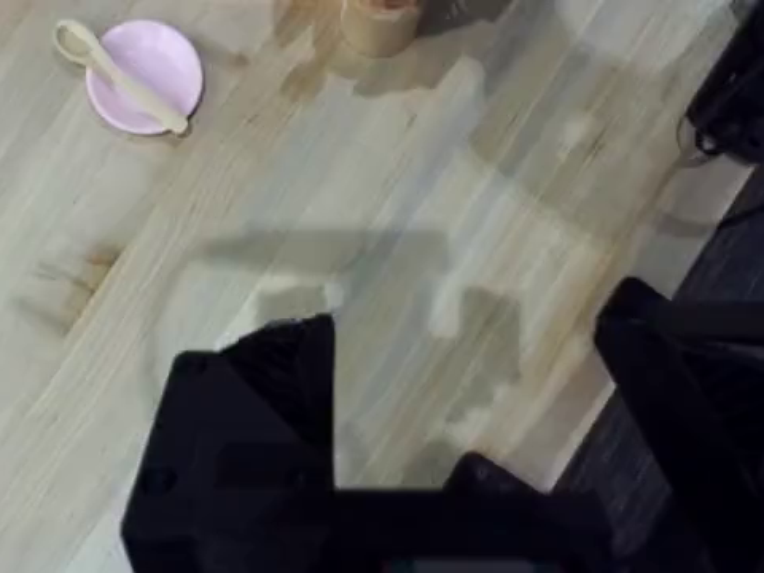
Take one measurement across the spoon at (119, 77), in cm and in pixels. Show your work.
Real span ≈ 11.5 cm
Edges: (56, 27), (187, 131)
Span in pixels = √((187 − 56)² + (131 − 27)²) = 167 px
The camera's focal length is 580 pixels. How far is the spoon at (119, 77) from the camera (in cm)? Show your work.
Distance = focal length × real span / span in pixels = 580 × 11.5 / 167 = 39.9 cm
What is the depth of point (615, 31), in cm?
43.7
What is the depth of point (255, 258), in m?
0.42
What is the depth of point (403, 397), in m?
0.43
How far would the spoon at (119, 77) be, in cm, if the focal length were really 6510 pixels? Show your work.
Distance = focal length × real span / span in pixels = 6510 × 11.5 / 167 = 448.3 cm
